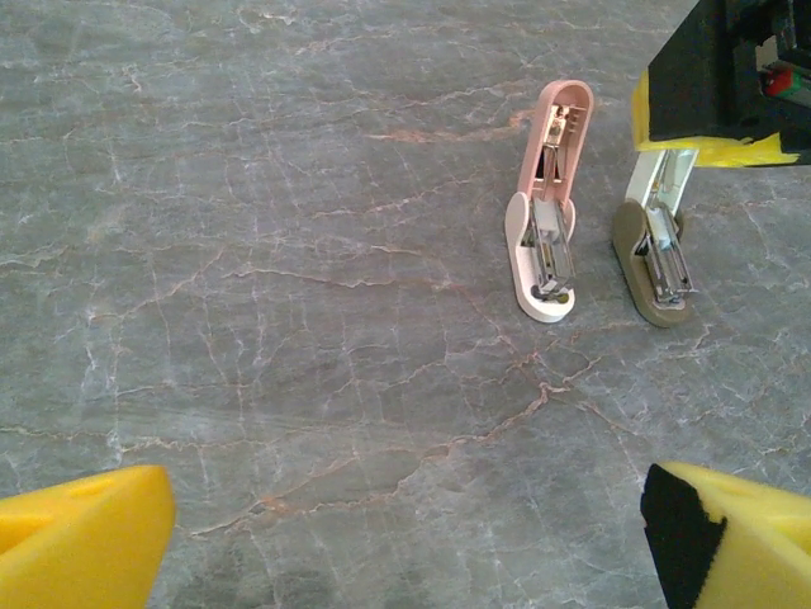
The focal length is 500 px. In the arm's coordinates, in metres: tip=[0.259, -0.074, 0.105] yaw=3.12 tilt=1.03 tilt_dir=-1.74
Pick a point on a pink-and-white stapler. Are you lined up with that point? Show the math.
Pink-and-white stapler: at (548, 204)
Spot straight below the gripper: (345, 550)
Gap right in the image ~ 0.091 m
Gap up in the image ~ 0.156 m
Image right, in the arm's axes = (cos(yaw), sin(yaw)) = (cos(3.12), sin(3.12)) = (-1.000, 0.022)
Image up, in the arm's axes = (-sin(yaw), cos(yaw)) = (-0.022, -1.000)
Move = gap right * image right + gap up * image up = 0.091 * (-1.000, 0.022) + 0.156 * (-0.022, -1.000) = (-0.094, -0.154) m
Target = tip + move = (0.259, -0.074) + (-0.094, -0.154) = (0.165, -0.228) m
Length of the move = sqrt((-0.094)**2 + (-0.154)**2) = 0.180 m
Lined up (within 0.02 m)? 0.180 >= 0.02, so no
